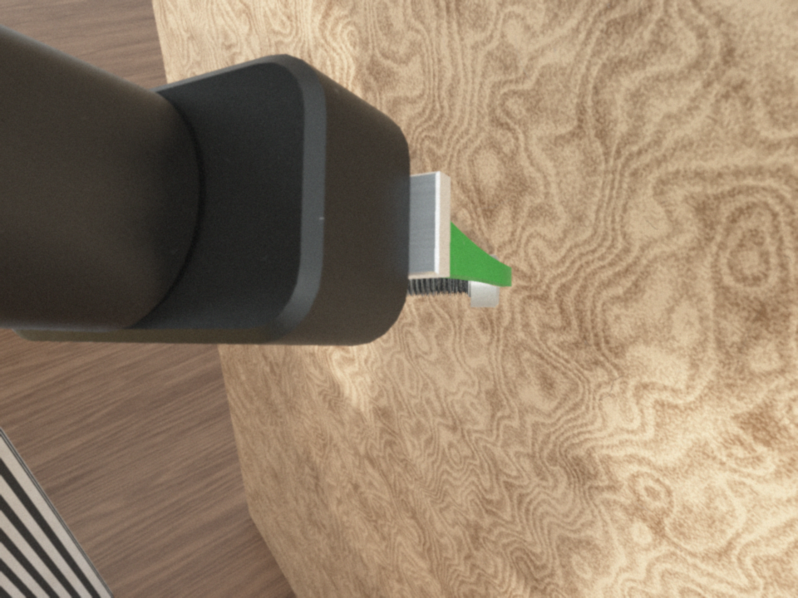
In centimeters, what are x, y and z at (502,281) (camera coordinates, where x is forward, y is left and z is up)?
(19.6, -3.3, 0.6)

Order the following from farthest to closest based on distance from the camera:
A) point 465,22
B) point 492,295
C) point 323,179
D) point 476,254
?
point 465,22 > point 492,295 > point 476,254 > point 323,179

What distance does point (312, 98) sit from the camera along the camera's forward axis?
96mm

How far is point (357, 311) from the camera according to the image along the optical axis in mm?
106

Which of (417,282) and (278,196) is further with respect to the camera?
(417,282)

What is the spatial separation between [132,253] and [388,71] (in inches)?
8.84

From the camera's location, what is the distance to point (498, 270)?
192mm

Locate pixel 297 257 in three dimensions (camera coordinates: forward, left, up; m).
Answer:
(0.094, 0.015, 0.006)

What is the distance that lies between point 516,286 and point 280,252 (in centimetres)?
19.0

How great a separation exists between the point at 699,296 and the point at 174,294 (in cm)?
16.3

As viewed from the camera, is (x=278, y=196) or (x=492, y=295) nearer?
(x=278, y=196)

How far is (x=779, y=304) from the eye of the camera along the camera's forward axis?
17.7cm

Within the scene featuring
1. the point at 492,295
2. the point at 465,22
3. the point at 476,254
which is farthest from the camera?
the point at 465,22

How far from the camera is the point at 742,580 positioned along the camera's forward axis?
0.748ft

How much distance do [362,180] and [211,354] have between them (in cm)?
148.3

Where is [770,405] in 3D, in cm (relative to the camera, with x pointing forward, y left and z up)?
(19.2, -11.5, -3.3)

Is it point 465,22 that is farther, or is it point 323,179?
point 465,22

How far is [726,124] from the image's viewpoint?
0.170 metres

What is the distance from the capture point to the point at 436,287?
0.715ft

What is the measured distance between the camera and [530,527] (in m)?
0.341

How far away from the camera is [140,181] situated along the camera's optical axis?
91 millimetres

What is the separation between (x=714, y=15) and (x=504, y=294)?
5.66 inches

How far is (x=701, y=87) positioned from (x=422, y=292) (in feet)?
0.345
